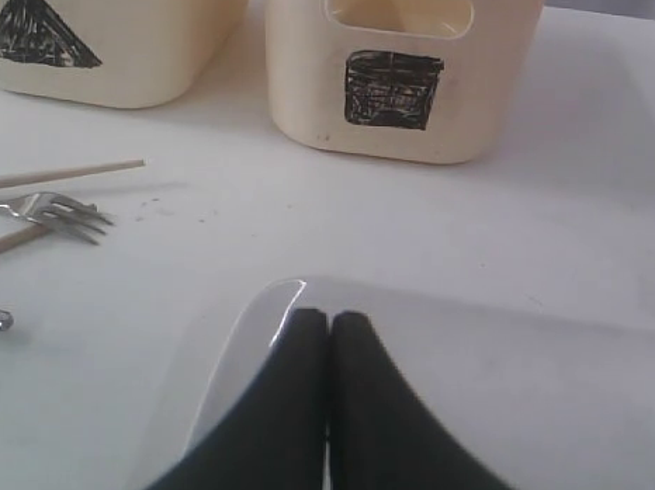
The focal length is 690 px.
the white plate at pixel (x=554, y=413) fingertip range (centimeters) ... 23
